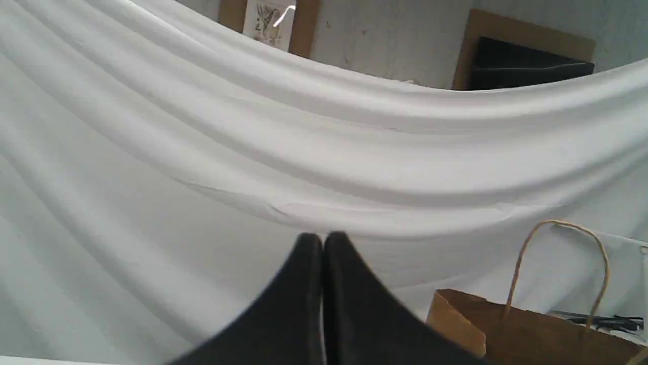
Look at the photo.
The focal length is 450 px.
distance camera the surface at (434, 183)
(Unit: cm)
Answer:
Maybe 135.7 centimetres.
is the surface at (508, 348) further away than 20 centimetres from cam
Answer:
yes
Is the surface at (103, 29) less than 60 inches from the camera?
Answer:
yes
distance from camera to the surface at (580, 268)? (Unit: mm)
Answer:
1622 millimetres or so.
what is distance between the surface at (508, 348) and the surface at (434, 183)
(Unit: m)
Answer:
Best guess: 0.916 metres.
